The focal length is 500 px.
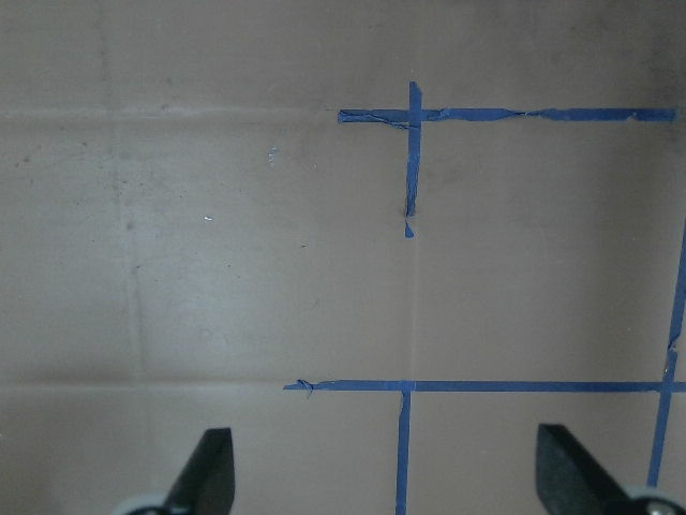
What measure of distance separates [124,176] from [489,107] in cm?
31.1

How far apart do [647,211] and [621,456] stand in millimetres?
234

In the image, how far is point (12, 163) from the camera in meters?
0.424

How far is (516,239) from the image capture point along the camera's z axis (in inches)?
17.01

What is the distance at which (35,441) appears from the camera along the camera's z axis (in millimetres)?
480

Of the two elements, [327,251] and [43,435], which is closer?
[327,251]

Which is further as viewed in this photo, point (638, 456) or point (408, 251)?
point (638, 456)

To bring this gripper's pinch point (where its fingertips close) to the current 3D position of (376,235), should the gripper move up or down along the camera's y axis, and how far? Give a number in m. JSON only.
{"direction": "up", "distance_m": 0.077}

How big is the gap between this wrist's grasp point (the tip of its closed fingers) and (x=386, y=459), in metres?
0.348

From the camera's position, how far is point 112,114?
0.415 meters

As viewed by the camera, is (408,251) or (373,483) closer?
(408,251)

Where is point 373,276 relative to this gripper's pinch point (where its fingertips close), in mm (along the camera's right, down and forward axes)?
(13, -41, 281)

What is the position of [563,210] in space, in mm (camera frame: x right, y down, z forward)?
(186, -40, 426)

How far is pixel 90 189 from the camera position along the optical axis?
1.405ft

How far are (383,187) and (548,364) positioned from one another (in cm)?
22.2

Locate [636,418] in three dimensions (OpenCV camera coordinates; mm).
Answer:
(273, 152, 466)

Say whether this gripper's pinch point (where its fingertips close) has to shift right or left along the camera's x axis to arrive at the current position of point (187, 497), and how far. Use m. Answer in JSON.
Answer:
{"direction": "left", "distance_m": 0.047}

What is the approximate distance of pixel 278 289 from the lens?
0.445m

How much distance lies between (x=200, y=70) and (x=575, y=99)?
306 mm

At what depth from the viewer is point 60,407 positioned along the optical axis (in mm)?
472

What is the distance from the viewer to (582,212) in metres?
0.426

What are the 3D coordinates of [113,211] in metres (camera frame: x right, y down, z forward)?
(-0.201, -0.040, 0.432)

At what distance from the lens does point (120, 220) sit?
17.08 inches

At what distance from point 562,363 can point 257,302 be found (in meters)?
0.283

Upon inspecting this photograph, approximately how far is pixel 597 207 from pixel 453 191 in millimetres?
124
